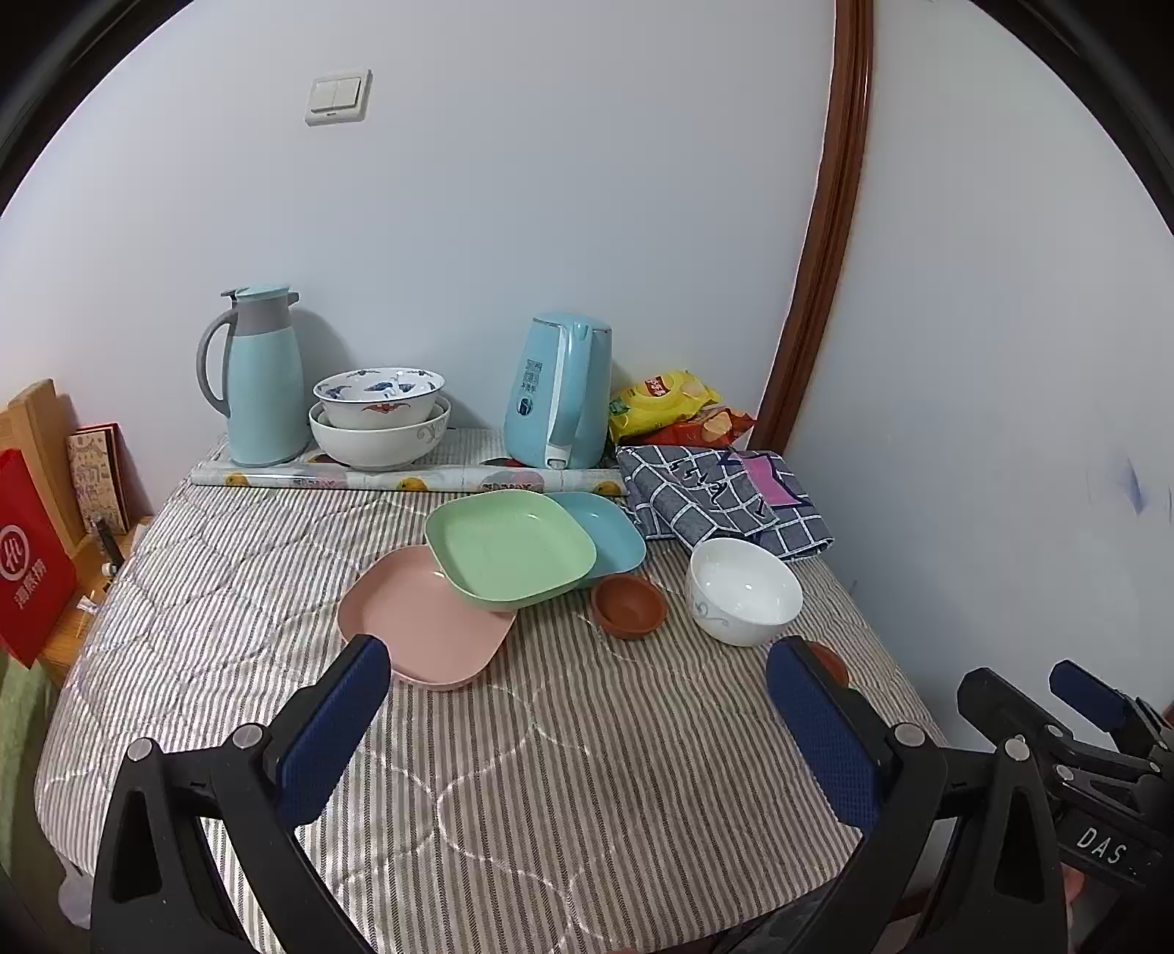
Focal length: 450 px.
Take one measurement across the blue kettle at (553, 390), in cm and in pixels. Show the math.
Actual size ≈ 12.9 cm
Edge pixels: (512, 387), (608, 395)
Size in pixels = sqrt((608 - 512)^2 + (395 - 387)^2) = 96 px
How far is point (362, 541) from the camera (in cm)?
44.5
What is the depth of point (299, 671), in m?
0.304
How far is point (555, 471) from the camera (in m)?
0.569
